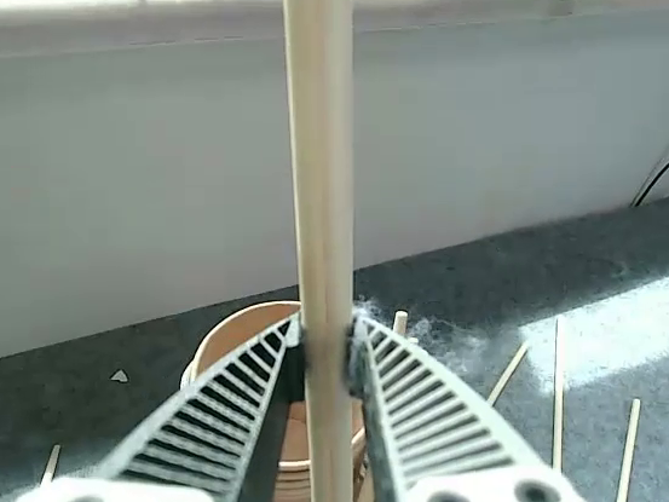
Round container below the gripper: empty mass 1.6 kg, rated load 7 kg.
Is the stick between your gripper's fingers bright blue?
No, it's pale wood-coloured.
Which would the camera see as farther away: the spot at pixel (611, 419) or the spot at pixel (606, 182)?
spot at pixel (606, 182)
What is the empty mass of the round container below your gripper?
1.6 kg
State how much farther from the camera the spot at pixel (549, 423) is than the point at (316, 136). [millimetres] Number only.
312
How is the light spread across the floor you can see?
A bright patch of light falls on the right side, while the left side is darker.
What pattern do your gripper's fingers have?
Ribbed, with slatted gaps
